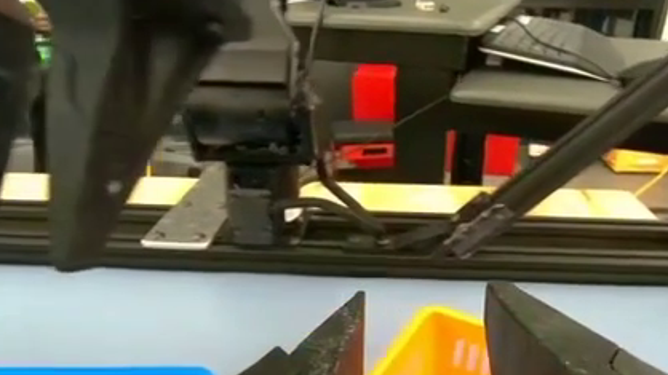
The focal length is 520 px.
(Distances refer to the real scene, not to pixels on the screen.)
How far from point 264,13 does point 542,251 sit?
255mm

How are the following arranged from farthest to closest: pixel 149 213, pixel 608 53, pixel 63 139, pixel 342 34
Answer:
1. pixel 608 53
2. pixel 342 34
3. pixel 149 213
4. pixel 63 139

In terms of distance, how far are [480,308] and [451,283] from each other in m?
0.032

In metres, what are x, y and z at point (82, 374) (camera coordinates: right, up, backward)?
(-0.102, -0.076, -0.211)

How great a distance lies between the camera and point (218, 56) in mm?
323

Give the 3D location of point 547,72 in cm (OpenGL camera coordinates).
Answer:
(30.3, 16.3, -72.4)

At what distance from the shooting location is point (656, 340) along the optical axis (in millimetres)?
296

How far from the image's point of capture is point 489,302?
0.325ft

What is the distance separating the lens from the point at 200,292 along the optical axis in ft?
1.164

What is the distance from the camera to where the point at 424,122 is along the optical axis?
0.704m

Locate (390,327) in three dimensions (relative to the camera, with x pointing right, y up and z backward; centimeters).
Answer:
(3.6, -8.8, -31.6)

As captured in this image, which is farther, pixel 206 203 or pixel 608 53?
pixel 608 53

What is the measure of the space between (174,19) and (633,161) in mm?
2763

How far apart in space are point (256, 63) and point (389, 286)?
6.73 inches

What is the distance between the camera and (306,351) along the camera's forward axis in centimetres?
7.2

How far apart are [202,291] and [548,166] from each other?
248 mm

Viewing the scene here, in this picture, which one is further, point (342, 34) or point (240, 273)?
point (342, 34)

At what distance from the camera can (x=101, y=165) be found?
125 millimetres

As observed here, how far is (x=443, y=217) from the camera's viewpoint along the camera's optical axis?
0.417 metres

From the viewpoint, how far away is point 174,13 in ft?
0.438

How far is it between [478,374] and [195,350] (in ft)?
0.534

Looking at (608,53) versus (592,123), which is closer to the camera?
(592,123)

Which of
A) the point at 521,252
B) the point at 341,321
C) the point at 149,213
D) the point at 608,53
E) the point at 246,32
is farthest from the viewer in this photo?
the point at 608,53
